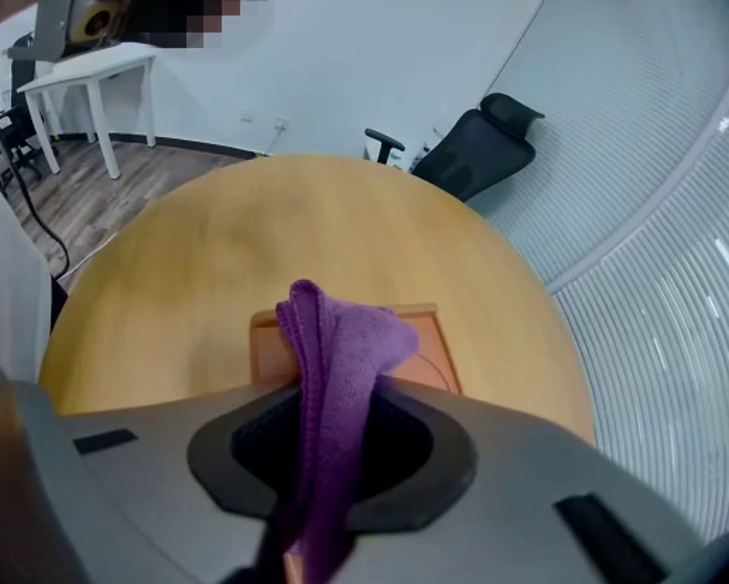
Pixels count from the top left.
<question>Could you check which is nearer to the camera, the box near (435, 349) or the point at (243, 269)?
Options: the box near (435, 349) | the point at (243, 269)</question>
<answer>the box near (435, 349)</answer>
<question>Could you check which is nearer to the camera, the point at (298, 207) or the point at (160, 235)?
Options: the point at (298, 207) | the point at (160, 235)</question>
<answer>the point at (160, 235)</answer>
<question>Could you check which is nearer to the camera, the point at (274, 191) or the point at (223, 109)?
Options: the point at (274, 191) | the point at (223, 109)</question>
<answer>the point at (274, 191)</answer>
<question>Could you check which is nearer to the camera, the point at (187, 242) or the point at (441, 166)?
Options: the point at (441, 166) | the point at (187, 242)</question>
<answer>the point at (187, 242)</answer>
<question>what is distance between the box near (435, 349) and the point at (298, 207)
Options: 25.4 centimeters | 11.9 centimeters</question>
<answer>25.4 centimeters</answer>
